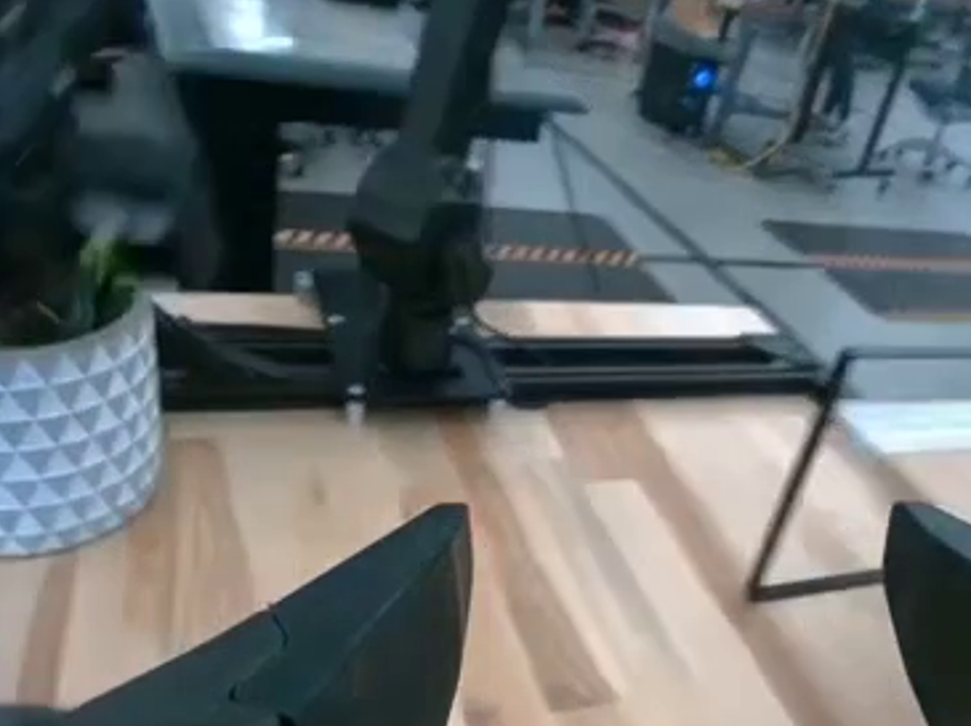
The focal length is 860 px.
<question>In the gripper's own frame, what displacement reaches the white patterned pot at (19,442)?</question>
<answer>29.5 centimeters left, 11.3 centimeters down and 28.3 centimeters forward</answer>
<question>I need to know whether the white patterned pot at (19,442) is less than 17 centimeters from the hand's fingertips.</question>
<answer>no</answer>
